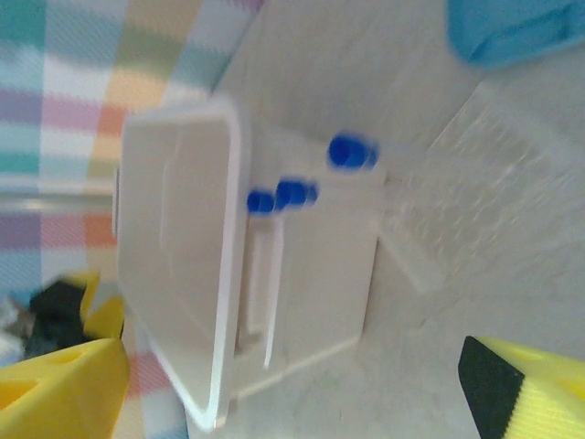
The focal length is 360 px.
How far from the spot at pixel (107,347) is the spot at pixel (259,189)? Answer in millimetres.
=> 146 millimetres
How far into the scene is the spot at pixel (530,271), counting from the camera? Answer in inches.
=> 9.4 inches, roughly.
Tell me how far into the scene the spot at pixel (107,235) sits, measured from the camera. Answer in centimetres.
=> Approximately 88.1 centimetres.
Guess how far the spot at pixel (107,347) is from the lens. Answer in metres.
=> Looks like 0.084 metres.
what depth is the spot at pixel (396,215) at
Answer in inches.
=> I'd estimate 12.8 inches.
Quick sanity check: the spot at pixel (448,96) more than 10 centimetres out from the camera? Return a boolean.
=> true
